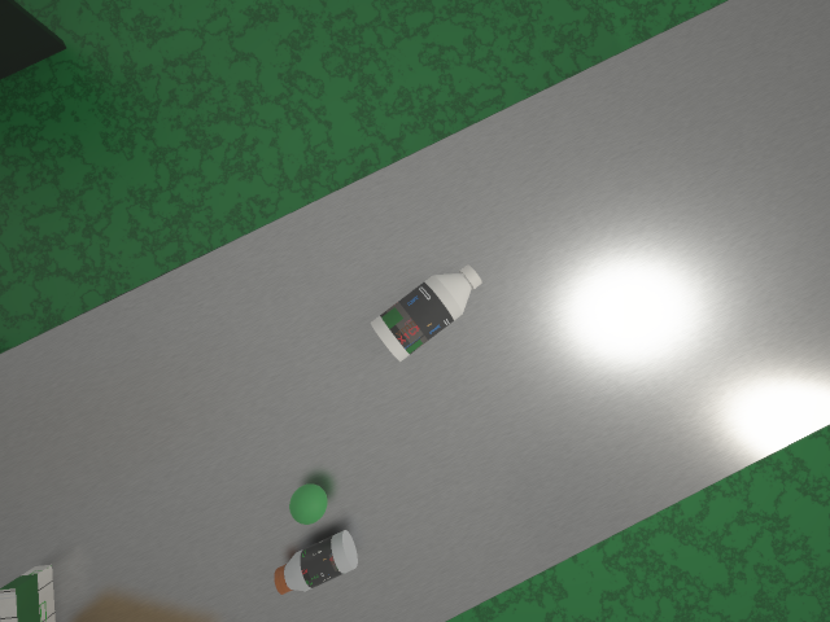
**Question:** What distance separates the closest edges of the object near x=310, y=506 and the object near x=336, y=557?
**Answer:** about 2.7 centimetres

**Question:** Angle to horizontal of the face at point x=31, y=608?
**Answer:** about 90 degrees

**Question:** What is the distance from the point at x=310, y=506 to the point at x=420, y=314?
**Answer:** about 26.8 centimetres

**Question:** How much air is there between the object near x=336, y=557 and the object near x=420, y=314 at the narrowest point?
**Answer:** about 22.7 centimetres

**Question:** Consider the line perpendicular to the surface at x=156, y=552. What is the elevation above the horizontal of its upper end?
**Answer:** about 90 degrees

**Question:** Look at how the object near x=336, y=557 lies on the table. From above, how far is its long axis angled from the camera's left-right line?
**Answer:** about 24 degrees

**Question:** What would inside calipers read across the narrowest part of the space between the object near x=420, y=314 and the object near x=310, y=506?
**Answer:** about 19.0 centimetres

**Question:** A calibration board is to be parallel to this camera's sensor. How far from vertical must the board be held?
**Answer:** about 88 degrees

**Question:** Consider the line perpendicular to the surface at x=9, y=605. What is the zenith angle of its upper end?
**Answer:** about 1 degree

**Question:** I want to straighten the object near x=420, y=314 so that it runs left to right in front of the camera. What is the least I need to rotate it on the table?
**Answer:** about 37 degrees

